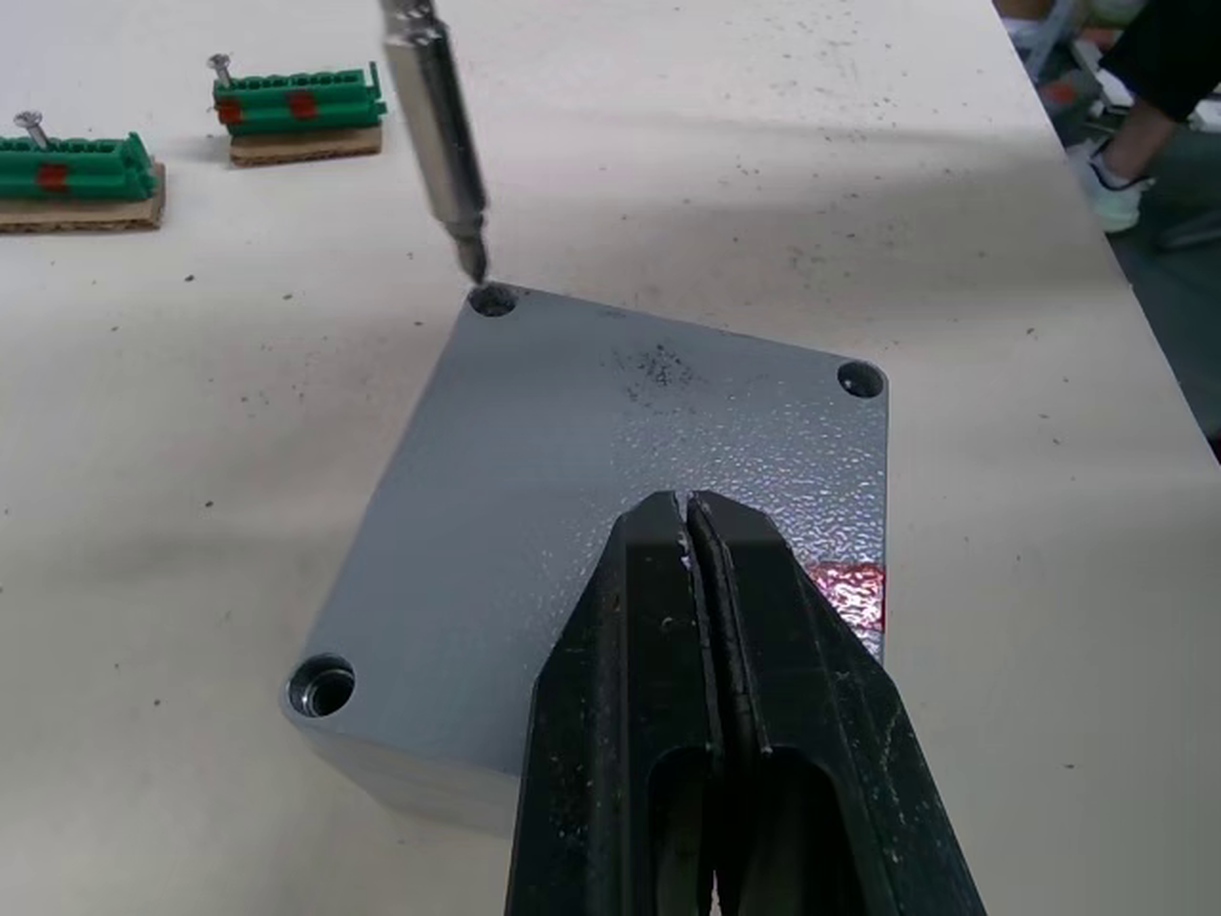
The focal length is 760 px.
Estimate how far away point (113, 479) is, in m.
0.156
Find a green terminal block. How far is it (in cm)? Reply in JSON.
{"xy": [302, 100], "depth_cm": 21.7}
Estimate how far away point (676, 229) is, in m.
0.218
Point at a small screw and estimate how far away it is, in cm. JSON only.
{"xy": [27, 119], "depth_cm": 18.5}
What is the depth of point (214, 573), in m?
0.147
